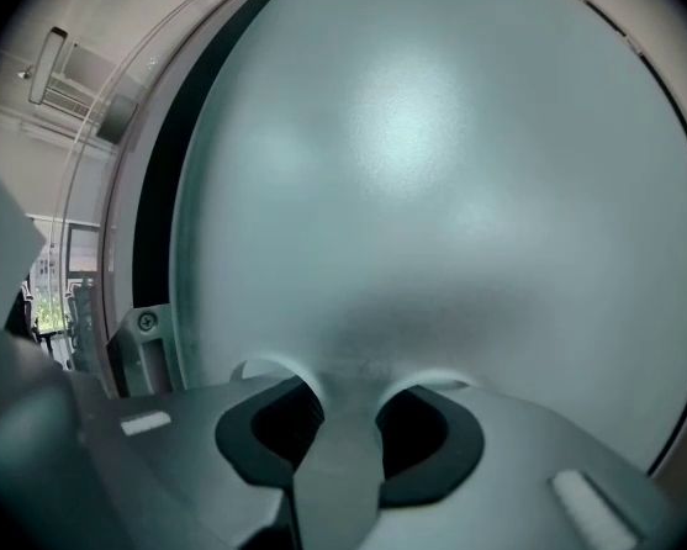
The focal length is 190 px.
From this vantage point, how far off is pixel (429,149)? Give it in cm.
8.2 centimetres
need distance pixel (433,246) to pixel (463,173)
Give it in cm.
4.5 centimetres
What depth does the camera see pixel (433,246) at? Give it in cm.
9.1 centimetres
What's the camera depth reading for pixel (400,255)? Give it in cm.
9.3 centimetres
Guess how far pixel (463,173) is from the lens. Give it in cm.
8.3 centimetres
Please give distance of pixel (400,255) from pixel (429,149). Give it in cm.
6.0 centimetres
